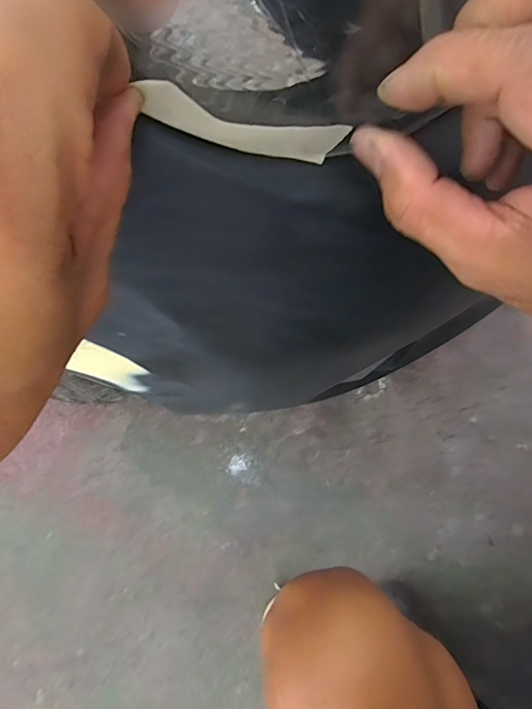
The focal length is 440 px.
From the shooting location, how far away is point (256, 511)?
0.69 meters

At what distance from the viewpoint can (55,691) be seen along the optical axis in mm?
620

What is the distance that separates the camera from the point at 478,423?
28.68 inches

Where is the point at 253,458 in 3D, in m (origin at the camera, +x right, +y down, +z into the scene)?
(-0.020, 0.169, 0.713)

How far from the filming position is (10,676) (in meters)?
0.63

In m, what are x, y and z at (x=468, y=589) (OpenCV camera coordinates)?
(0.302, 0.350, 0.653)

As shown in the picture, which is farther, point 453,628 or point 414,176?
point 453,628

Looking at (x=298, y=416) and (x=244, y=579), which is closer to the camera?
(x=244, y=579)

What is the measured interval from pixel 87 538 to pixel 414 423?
55.0 cm

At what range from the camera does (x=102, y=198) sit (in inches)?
4.76

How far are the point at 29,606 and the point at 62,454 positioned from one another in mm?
222

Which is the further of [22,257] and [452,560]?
[452,560]

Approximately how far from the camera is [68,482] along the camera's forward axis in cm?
70.8

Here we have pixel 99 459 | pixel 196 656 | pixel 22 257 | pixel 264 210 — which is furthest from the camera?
pixel 99 459

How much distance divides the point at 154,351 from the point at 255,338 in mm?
64

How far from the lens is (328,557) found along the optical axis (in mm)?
666

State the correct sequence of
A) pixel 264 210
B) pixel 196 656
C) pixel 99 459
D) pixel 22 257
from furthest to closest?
pixel 99 459
pixel 196 656
pixel 264 210
pixel 22 257

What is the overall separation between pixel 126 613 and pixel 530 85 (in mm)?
753

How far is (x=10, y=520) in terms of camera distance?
0.70 m

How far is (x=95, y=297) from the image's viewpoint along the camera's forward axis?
0.382ft

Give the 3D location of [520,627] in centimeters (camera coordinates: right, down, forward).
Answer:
(37.0, 39.8, 63.9)

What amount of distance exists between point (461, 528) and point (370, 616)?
461 mm
